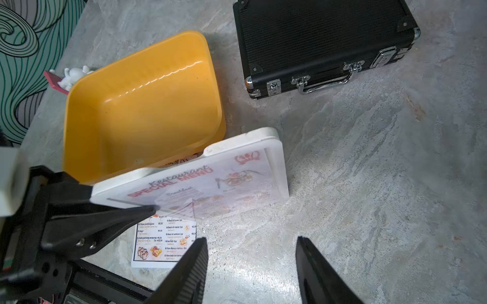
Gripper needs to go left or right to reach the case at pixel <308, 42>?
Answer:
From the hand's current position, the case at pixel <308, 42> is to the right.
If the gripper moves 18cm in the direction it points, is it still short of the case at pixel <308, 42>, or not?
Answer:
Yes
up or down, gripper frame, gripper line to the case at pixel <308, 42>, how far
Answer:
In the eye-in-hand camera, the up/down gap between the gripper's aim and the case at pixel <308, 42> is 11.3cm up.
